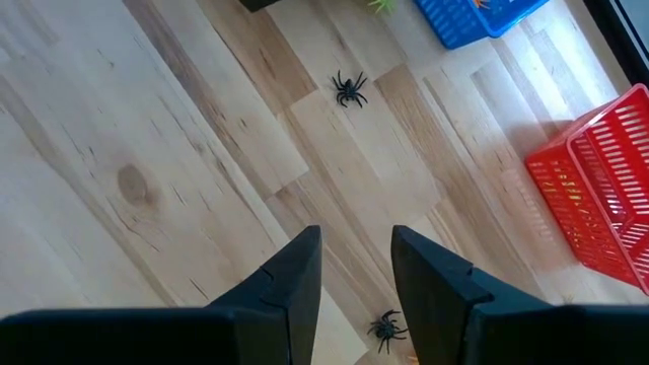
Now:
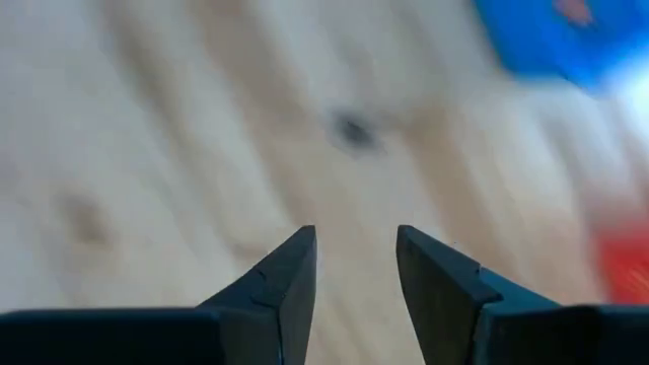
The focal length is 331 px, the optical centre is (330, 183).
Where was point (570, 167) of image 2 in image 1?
[491, 103]
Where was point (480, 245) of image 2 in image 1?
[446, 165]
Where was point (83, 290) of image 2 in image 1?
[139, 246]
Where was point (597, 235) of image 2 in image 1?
[519, 148]
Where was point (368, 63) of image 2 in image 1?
[345, 40]
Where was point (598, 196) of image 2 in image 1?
[513, 121]
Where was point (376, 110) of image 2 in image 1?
[357, 73]
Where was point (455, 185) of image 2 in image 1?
[421, 122]
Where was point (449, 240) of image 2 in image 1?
[425, 164]
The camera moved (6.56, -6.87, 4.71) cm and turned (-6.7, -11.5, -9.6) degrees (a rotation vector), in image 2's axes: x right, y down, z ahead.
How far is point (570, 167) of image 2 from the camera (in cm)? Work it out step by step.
Match in image 1: (491, 103)
Lens distortion: small
Corrected for the turn = (491, 103) rotated by (6.7, 11.5, 9.6) degrees = (608, 86)
Shift in y = 86 − 167 = -81 px
Pixels from centre = 86 − 183 = -97 px
Depth = (focal length × move down − pixels from centre × move ahead) ÷ shift = (331 × (-6.87) − (-97) × 4.71) ÷ (-81) = (-2273.97 − (-456.87)) ÷ (-81) = -1817.1 ÷ (-81) = 22.4 cm
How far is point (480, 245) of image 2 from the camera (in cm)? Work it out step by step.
Match in image 1: (446, 165)
Lens distortion: small
Corrected for the turn = (446, 165) rotated by (6.7, 11.5, 9.6) degrees = (534, 150)
Shift in y = 150 − 245 = -95 px
Pixels from centre = 150 − 183 = -33 px
Depth = (focal length × move down − pixels from centre × move ahead) ÷ shift = (331 × (-6.87) − (-33) × 4.71) ÷ (-95) = (-2273.97 − (-155.43)) ÷ (-95) = -2118.54 ÷ (-95) = 22.3 cm
